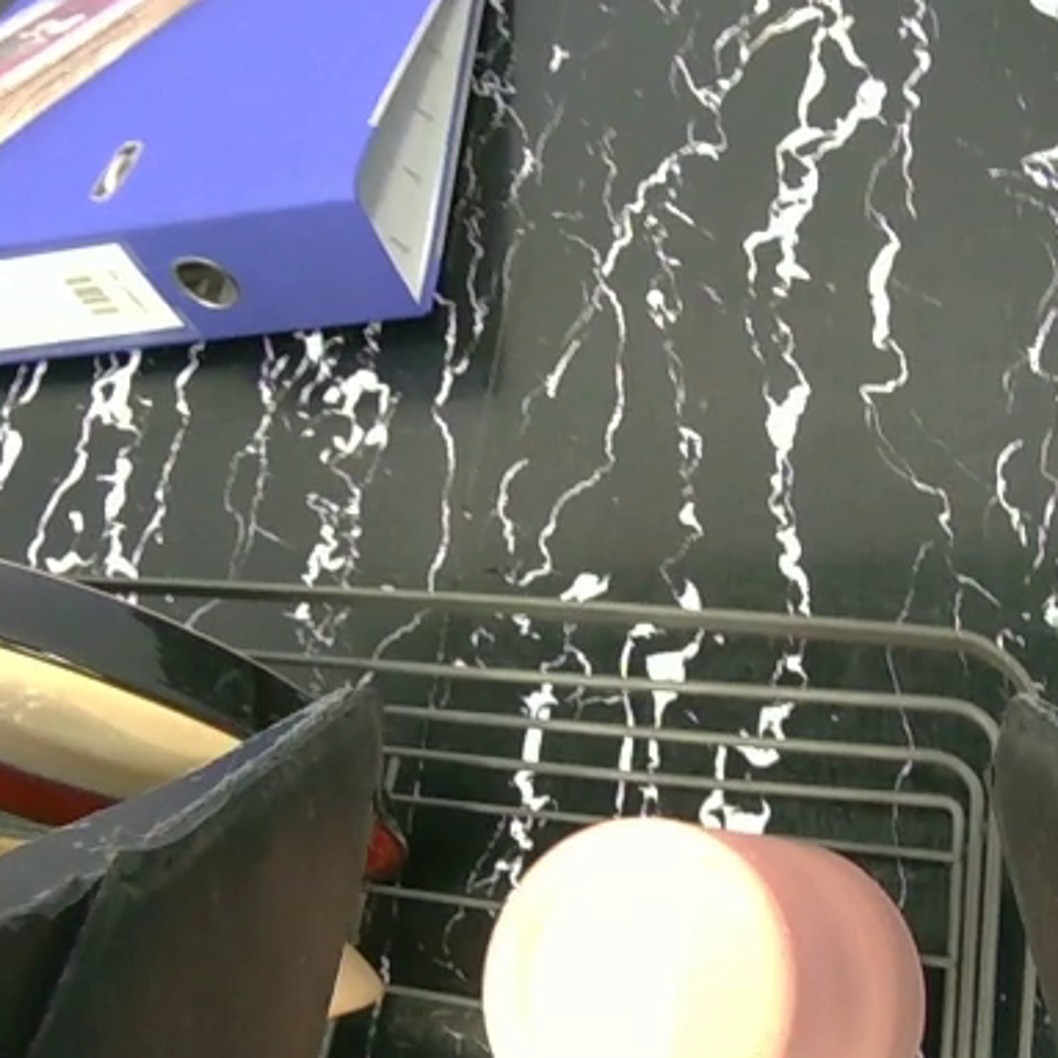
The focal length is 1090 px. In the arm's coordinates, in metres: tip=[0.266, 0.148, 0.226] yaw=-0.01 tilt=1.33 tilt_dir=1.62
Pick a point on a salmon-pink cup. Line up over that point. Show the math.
Salmon-pink cup: pixel (705, 995)
Going straight down, the gripper lands at: (799, 858)
Gap right in the picture ≈ -0.012 m
Gap up in the picture ≈ -0.030 m
Picture right, in the arm's axes = (cos(yaw), sin(yaw)) = (cos(-0.01), sin(-0.01)) = (1.000, -0.010)
Picture up, in the arm's axes = (-sin(yaw), cos(yaw)) = (0.010, 1.000)
Move = gap right × picture right + gap up × picture up = -0.012 × (1.000, -0.010) + (-0.030) × (0.010, 1.000) = (-0.012, -0.030) m
Goal = tip + move = (0.266, 0.148) + (-0.012, -0.030) = (0.254, 0.118) m
Length of the move = √((-0.012)² + (-0.030)²) = 0.032 m
Lined up before moving (within 0.02 m)? 0.032 ≥ 0.02, so no
